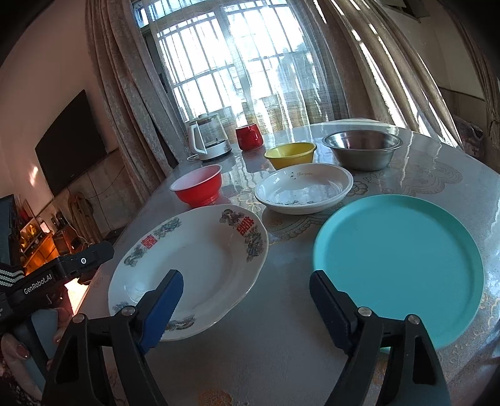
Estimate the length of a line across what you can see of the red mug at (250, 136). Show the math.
Physical size: about 8.5 cm
Edges: (237, 140), (261, 134)
Size in the image = sqrt((261 - 237)^2 + (140 - 134)^2) = 25 px
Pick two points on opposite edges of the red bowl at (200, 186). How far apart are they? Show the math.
Physical size: about 9.1 cm
Edges: (176, 194), (221, 181)
Size in the image = sqrt((221 - 176)^2 + (194 - 181)^2) = 47 px
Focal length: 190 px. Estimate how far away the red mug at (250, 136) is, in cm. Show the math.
Distance from the camera = focal length * physical size / size in the image = 190 * 8.5 / 25 = 64.6 cm
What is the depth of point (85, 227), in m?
1.348
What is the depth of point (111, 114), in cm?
88.0
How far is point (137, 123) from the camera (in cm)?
88.6
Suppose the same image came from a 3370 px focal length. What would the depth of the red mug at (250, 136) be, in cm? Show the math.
Distance from the camera = focal length * physical size / size in the image = 3370 * 8.5 / 25 = 1145.8 cm
